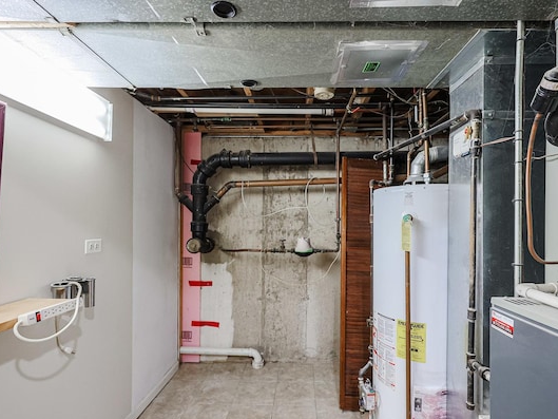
Operator: Determine the length of the white pvc pipe at pixel column 227, row 353.
Robot: About 0.85 metres
